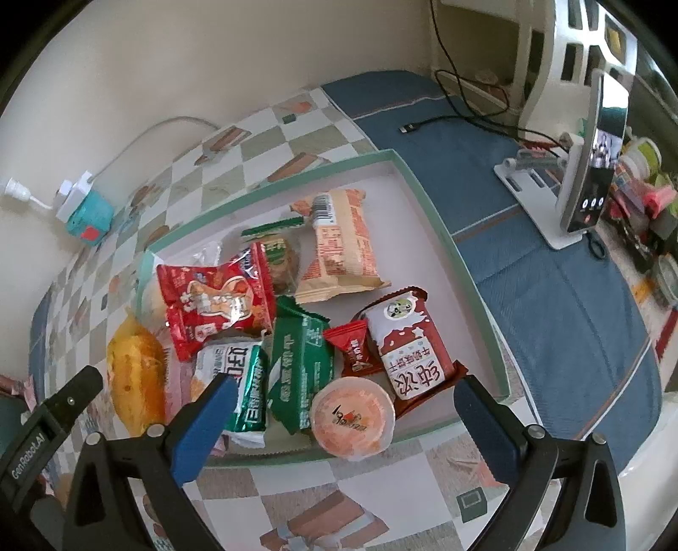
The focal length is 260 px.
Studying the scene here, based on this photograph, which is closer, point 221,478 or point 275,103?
point 221,478

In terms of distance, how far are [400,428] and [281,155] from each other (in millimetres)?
317

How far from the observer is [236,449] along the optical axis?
0.154 metres

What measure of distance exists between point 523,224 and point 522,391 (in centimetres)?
15.3

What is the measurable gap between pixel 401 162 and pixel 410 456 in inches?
9.33

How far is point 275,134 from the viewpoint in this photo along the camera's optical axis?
0.309 metres

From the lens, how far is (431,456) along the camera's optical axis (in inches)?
5.86

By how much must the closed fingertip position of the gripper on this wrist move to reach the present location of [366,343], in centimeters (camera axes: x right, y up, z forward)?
(1.4, 0.8, 3.4)

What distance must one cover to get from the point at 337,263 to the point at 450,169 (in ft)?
0.566

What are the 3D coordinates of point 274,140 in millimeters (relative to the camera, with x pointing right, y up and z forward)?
(-95, 218, 302)

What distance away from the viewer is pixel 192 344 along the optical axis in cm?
15.8

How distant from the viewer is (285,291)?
19.7 cm

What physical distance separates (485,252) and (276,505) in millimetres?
267

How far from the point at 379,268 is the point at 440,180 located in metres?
0.120

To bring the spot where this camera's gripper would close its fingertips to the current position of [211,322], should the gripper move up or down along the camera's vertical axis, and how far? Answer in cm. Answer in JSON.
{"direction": "up", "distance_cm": 2.1}

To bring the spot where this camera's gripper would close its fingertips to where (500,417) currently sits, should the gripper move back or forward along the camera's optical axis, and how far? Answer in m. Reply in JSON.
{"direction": "back", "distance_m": 0.061}

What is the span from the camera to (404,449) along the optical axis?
155 mm

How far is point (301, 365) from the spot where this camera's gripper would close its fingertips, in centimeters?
2.7

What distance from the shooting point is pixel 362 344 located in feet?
0.531

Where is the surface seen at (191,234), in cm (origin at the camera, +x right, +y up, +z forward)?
(-16.5, 7.0, 24.3)

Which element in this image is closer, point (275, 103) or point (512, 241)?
point (512, 241)

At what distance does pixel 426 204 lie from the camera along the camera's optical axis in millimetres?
193

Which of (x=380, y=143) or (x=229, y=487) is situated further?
(x=380, y=143)

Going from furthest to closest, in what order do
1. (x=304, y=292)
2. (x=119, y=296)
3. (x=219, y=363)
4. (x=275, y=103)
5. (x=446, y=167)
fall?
1. (x=275, y=103)
2. (x=119, y=296)
3. (x=446, y=167)
4. (x=304, y=292)
5. (x=219, y=363)

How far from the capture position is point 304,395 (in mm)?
137

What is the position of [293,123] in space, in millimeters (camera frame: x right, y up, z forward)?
(-73, 253, 311)

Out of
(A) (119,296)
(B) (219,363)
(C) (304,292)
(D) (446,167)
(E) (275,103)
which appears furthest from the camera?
(E) (275,103)
